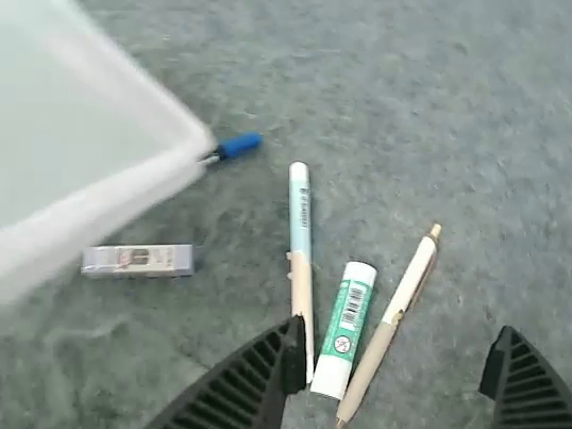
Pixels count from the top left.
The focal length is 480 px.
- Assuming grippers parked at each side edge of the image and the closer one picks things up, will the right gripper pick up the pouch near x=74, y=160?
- no
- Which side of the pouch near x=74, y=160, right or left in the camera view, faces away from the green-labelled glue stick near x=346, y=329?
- left
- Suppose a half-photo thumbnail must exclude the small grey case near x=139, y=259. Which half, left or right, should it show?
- right
